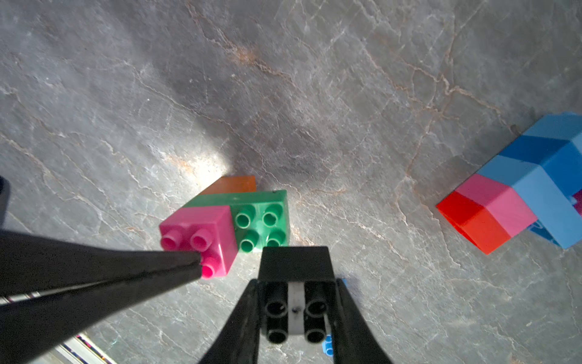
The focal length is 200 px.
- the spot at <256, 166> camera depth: 172 millimetres.
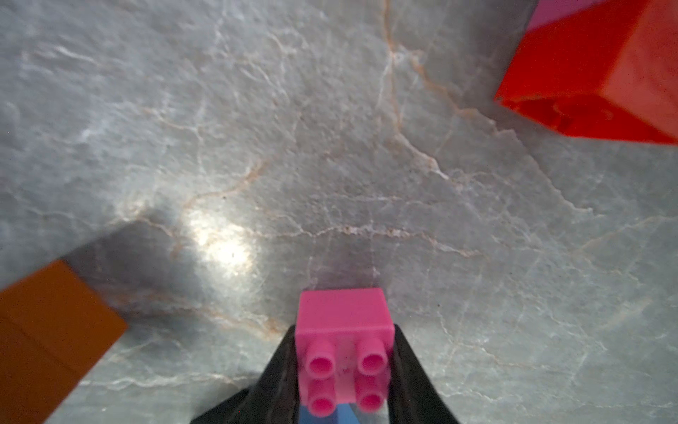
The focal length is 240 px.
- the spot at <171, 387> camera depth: 98 millimetres.
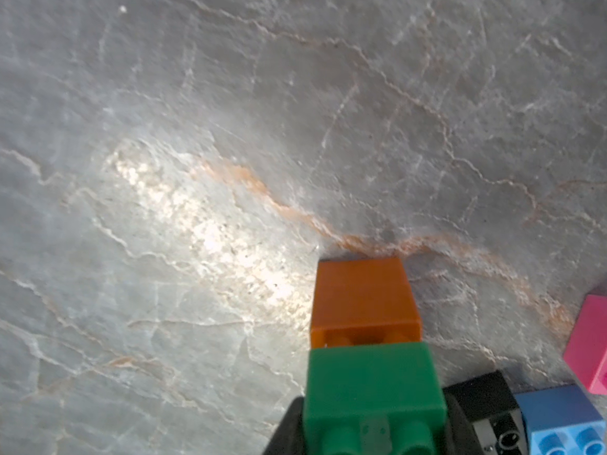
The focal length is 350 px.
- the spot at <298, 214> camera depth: 127 millimetres.
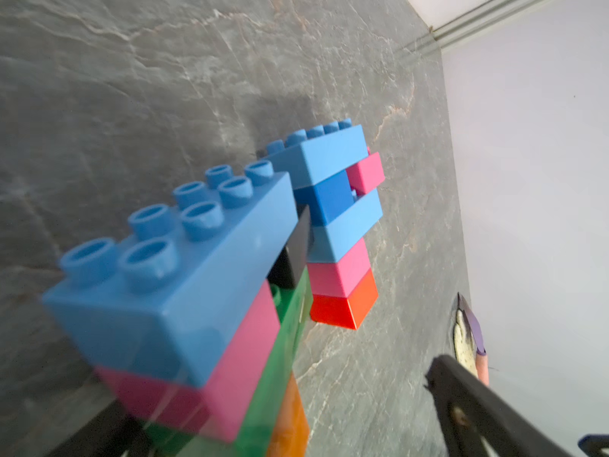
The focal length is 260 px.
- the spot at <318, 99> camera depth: 180 millimetres.
